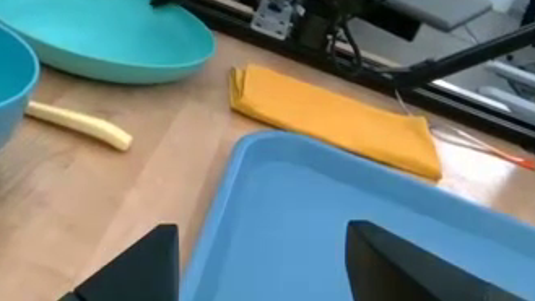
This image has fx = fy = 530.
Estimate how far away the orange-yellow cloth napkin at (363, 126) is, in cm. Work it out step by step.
Physical span ≈ 23.5 cm
Endpoints: (231, 81), (436, 152)
Apparent span = √((436 − 231)² + (152 − 81)²) = 217 px
Distance from the camera = focal length × physical span ÷ apparent span = 530 × 23.5 ÷ 217 = 57.4 cm
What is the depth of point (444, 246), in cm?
43.3
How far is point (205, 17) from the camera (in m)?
0.72
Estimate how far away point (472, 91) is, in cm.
76.4
